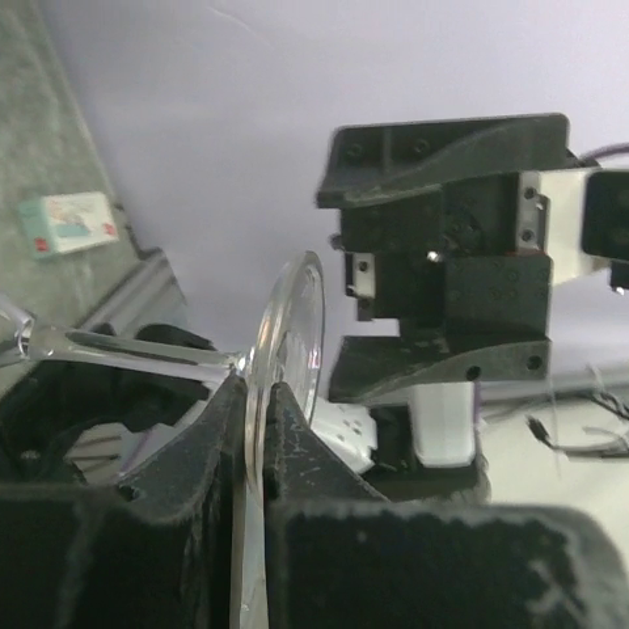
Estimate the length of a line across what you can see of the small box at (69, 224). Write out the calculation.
Actual size ≈ 5.8 cm
Opposite edges: (63, 194), (75, 252)
Size in the image = √((75 - 63)² + (252 - 194)²) = 59 px
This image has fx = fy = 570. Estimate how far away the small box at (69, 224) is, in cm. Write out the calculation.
Distance from the camera = focal length · actual size / size in the image = 570 · 5.8 / 59 = 56.0 cm
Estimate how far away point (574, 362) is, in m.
0.750
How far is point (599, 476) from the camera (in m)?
1.028
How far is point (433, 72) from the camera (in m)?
0.623
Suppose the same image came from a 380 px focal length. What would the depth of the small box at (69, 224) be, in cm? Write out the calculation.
Distance from the camera = focal length · actual size / size in the image = 380 · 5.8 / 59 = 37.4 cm
